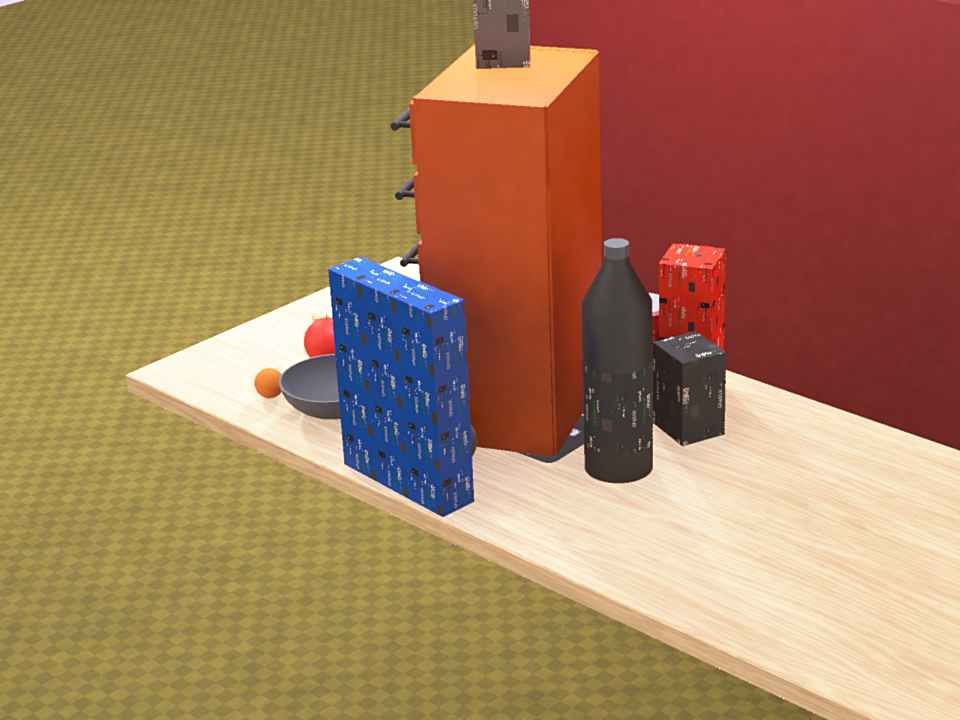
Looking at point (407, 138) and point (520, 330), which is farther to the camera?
point (407, 138)

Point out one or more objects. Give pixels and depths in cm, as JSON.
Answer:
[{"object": "box", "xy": [403, 384], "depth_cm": 231.2}]

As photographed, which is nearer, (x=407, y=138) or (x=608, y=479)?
(x=608, y=479)

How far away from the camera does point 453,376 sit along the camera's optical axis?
2.280 meters

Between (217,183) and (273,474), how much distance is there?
1717 mm

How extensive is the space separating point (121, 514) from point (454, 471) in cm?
154.2

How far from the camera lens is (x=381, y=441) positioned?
239.0 centimetres

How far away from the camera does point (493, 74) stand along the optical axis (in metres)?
2.385

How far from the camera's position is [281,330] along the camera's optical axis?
2.857m

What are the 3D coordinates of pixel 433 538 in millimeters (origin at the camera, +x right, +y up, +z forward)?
(-88, -337, 3583)

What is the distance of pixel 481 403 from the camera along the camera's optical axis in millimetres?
2470

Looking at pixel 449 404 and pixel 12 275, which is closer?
pixel 449 404

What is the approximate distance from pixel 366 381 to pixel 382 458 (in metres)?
0.104

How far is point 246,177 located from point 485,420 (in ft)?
9.978

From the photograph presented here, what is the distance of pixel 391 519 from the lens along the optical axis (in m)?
3.652

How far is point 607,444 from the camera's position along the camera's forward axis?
238.1 cm

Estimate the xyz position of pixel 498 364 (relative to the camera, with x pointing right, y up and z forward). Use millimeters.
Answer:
(24, -6, 2436)

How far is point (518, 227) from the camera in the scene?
92.17 inches
